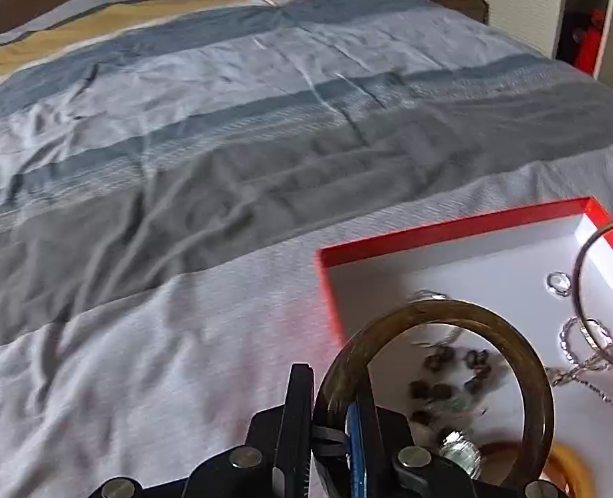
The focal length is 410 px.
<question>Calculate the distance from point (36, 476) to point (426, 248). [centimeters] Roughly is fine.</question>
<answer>28 cm</answer>
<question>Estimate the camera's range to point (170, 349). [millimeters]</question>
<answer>240 mm</answer>
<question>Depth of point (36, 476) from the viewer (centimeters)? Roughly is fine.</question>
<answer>18 cm</answer>
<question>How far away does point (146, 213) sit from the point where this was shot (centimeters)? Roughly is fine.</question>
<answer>34 cm</answer>
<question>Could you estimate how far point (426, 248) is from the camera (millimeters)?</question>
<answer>249 mm</answer>
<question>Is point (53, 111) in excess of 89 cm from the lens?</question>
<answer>no</answer>
